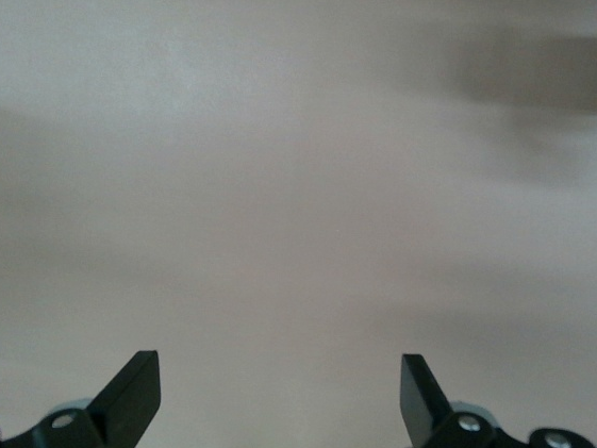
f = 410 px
(1) How far into the scene is pixel (209, 94), counting from the camera (centimetres)?
Solution: 58 cm
(2) Compute the depth of pixel (98, 289) in camera coordinates. I need it in centimetres.
Solution: 65 cm
(3) Along the viewing direction, how far away is pixel (460, 324) (centimetres)?
Solution: 60 cm
(4) please estimate depth for pixel (51, 402)
I need it in centimetres.
Solution: 70 cm
(5) the camera and pixel (111, 385) less than 20 cm apart? Return a boolean.
Solution: true
(6) Estimate the real-world distance between pixel (98, 289) and pixel (209, 94). I need it in centimetres.
Solution: 35 cm
